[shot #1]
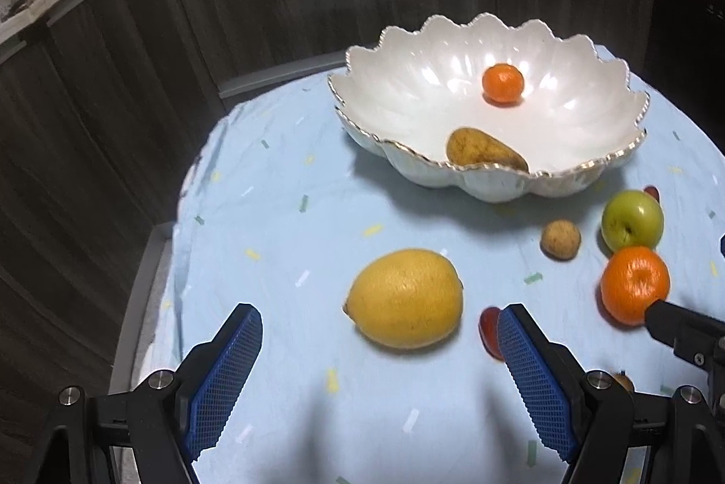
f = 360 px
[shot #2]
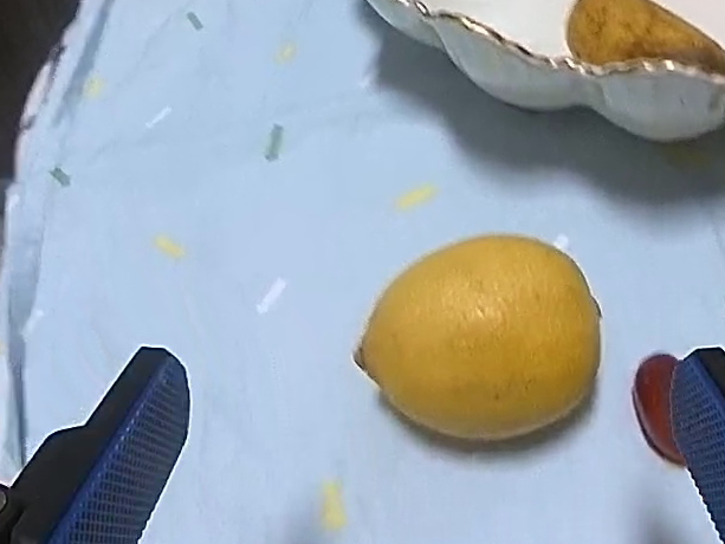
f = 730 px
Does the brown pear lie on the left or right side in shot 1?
right
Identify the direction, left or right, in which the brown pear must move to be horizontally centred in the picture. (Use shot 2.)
left
